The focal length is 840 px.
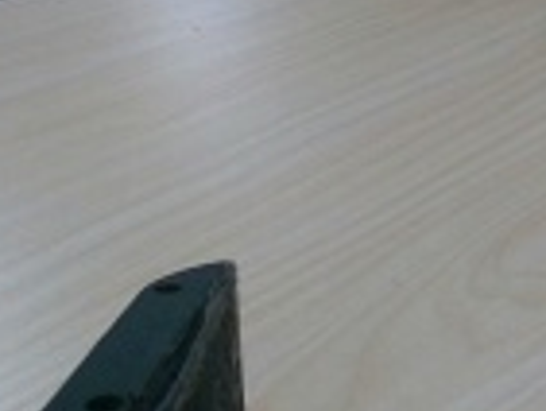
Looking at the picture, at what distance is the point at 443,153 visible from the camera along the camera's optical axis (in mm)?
292

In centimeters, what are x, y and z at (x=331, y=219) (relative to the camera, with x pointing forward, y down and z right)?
(26.6, 0.4, 1.9)

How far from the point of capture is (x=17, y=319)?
242 mm

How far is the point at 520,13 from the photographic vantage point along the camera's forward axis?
1.285ft

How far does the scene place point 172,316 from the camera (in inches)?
3.50

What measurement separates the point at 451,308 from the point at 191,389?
15.4cm

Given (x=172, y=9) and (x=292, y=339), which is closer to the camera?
(x=292, y=339)

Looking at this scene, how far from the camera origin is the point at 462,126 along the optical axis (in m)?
0.306

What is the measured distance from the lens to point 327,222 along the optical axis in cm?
26.4

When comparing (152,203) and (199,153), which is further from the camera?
(199,153)

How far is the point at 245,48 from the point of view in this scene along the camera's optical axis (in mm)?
382

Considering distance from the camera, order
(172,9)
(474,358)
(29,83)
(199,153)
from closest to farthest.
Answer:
(474,358) → (199,153) → (29,83) → (172,9)

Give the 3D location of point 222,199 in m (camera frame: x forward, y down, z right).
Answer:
(0.281, -0.002, -0.015)

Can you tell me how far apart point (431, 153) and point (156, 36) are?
0.535 feet

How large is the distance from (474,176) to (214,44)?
0.512 feet

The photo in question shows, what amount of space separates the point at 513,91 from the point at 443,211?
3.50 inches

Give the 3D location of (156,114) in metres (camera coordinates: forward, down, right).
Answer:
(0.335, -0.034, -0.043)

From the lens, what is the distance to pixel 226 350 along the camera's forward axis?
0.096 m

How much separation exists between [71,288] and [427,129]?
0.137 metres

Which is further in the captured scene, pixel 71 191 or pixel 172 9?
pixel 172 9

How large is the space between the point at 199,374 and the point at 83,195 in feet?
0.703

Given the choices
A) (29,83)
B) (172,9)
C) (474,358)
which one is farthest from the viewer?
(172,9)

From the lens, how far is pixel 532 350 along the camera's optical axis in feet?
0.681
